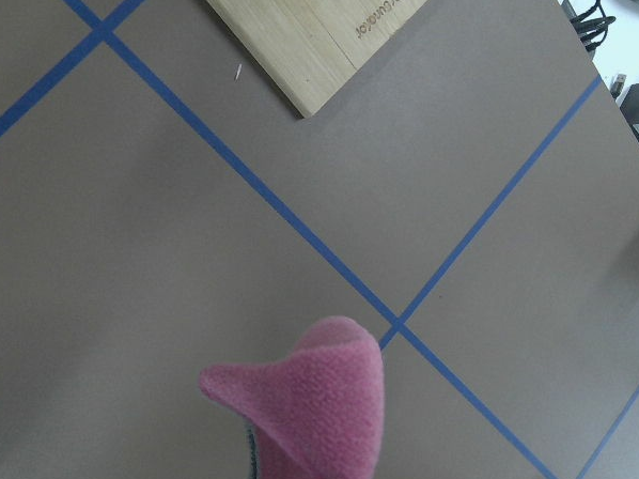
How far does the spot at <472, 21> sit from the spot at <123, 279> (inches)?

17.2 inches

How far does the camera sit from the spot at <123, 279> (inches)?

16.5 inches

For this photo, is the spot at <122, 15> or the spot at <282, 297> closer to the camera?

the spot at <122, 15>

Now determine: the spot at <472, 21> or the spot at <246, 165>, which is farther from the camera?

the spot at <472, 21>

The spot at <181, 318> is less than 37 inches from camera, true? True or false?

true

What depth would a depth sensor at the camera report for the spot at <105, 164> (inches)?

15.9 inches

